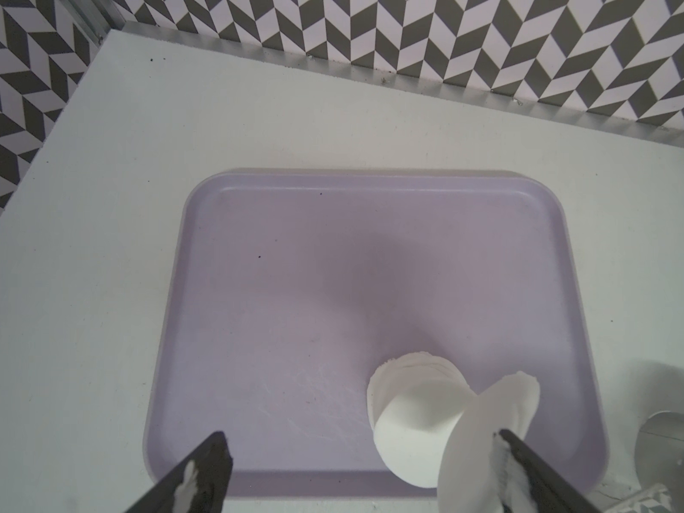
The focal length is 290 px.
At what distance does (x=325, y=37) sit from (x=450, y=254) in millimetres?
265

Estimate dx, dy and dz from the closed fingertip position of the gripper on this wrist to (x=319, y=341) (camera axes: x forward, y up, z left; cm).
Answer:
(13.2, -1.0, 1.7)

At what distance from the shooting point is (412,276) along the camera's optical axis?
0.24m

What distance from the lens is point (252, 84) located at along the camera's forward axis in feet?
1.04

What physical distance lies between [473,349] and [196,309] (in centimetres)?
22.4

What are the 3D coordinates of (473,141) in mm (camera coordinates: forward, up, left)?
(295, 108, -133)

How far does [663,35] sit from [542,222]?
0.19 m

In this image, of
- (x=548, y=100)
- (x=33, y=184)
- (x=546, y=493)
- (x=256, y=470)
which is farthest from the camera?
(x=548, y=100)

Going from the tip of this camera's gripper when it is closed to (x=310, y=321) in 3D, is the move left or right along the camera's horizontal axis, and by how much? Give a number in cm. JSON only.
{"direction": "left", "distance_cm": 2.4}

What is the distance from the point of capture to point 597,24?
27.4 cm

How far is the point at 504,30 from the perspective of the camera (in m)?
0.29

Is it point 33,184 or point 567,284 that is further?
point 33,184

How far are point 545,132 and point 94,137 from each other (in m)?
0.46

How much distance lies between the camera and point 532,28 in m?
0.29

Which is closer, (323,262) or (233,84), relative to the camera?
(323,262)

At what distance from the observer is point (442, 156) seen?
0.29 metres

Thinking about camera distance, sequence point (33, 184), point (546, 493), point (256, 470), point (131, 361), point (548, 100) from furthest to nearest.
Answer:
point (548, 100)
point (33, 184)
point (131, 361)
point (256, 470)
point (546, 493)

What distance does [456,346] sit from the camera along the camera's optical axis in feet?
0.74

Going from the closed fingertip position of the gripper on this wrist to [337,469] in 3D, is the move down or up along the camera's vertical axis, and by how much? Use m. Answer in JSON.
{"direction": "down", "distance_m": 0.085}

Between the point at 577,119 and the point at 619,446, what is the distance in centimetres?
29.6

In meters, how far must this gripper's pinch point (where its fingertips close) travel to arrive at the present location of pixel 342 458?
0.13

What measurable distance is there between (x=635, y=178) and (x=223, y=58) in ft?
1.46

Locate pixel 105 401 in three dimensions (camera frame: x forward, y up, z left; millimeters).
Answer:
(214, -104, 181)

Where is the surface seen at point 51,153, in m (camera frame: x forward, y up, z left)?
(0.294, 0.097, 0.296)

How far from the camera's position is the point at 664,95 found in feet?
0.98

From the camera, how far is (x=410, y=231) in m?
0.26
